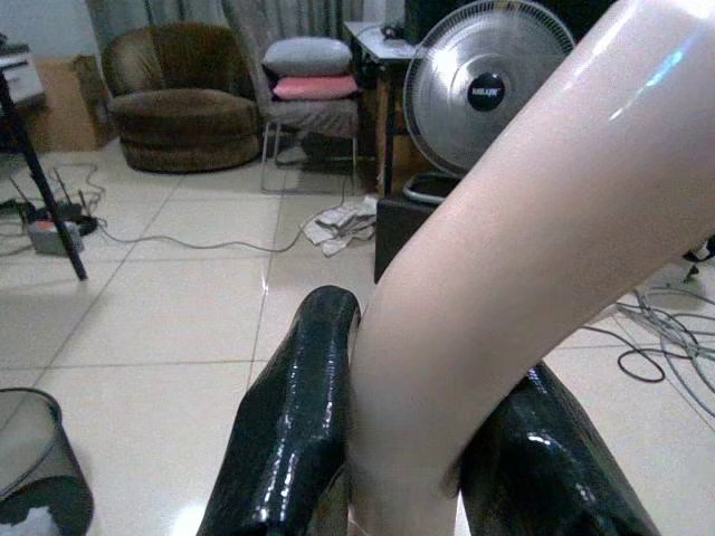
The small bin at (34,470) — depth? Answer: It's roughly 680 millimeters from the lens.
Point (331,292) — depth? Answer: It's roughly 89 millimeters from the lens.
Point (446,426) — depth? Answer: It's roughly 62 millimeters from the lens.
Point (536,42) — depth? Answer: It's roughly 1085 millimeters from the lens.
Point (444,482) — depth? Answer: It's roughly 70 millimeters from the lens.
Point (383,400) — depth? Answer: It's roughly 64 millimeters from the lens.
